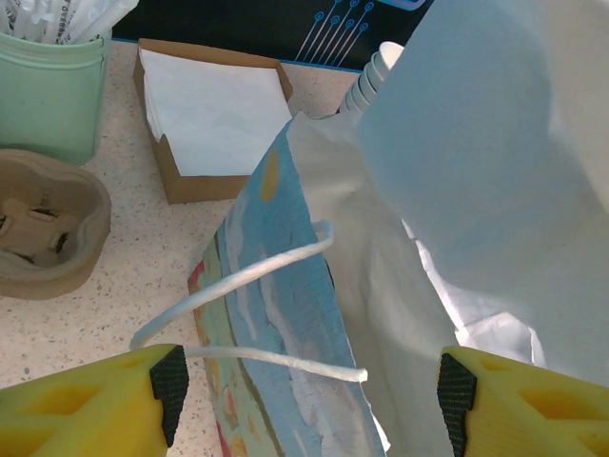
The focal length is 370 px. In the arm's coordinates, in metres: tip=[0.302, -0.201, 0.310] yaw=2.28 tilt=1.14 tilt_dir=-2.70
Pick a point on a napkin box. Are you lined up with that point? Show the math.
Napkin box: pixel (183, 189)
Where the gripper would land if it went straight down: (136, 439)
Offset right in the picture ≈ -0.015 m (as if seen from straight overhead; perspective puts the point's pixel right of the landing spot)
Offset up in the picture ≈ 0.241 m
Picture right, in the arm's axes = (cos(yaw), sin(yaw)) = (cos(2.28), sin(2.28)) = (-0.651, 0.759)
Picture up, in the arm's axes = (-sin(yaw), cos(yaw)) = (-0.759, -0.651)
Move = offset right × picture right + offset up × picture up = -0.015 × (-0.651, 0.759) + 0.241 × (-0.759, -0.651) = (-0.173, -0.168) m
Goal = tip + move = (0.302, -0.201) + (-0.173, -0.168) = (0.129, -0.369) m
Distance to move = √((-0.173)² + (-0.168)²) = 0.241 m
Lined up (within 0.02 m)? 0.241 ≥ 0.02, so no
